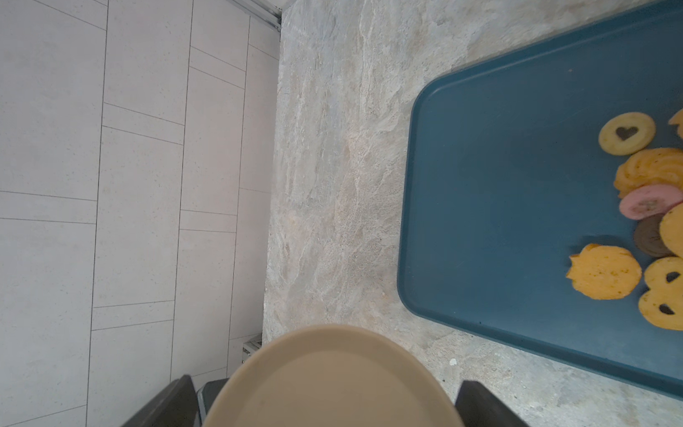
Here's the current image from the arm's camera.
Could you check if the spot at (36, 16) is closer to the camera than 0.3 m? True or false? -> False
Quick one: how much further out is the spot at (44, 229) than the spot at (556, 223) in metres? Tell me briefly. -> Around 0.141 m, I think.
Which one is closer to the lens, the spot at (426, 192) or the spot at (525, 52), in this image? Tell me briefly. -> That would be the spot at (525, 52).
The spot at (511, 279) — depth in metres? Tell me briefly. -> Roughly 0.293 m.
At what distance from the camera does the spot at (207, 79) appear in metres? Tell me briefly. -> Maybe 0.584 m.
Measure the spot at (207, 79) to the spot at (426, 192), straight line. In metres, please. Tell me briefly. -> roughly 0.503 m
